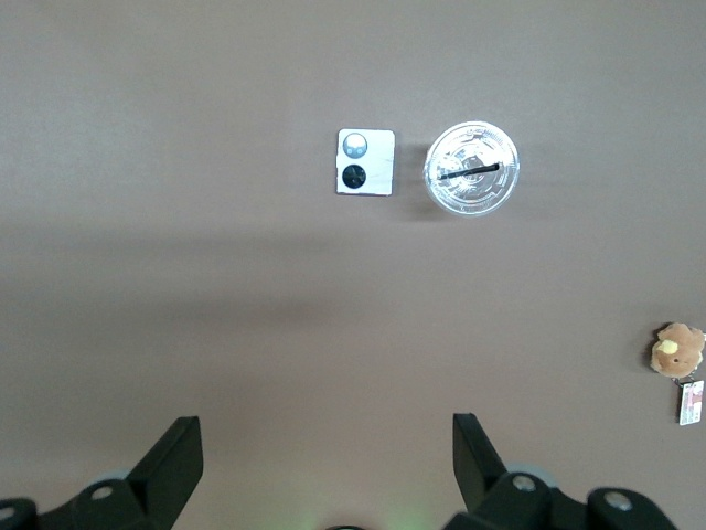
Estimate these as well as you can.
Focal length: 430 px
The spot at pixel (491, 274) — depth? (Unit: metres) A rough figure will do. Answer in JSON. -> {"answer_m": 0.60}
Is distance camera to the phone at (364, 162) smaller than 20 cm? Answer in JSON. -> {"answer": false}
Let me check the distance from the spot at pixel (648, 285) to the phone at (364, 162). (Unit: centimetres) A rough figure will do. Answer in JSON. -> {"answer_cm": 44}
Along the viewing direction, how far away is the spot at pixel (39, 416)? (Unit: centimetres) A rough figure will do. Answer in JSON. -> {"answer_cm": 67}
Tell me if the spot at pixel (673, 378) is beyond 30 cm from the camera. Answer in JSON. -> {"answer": true}
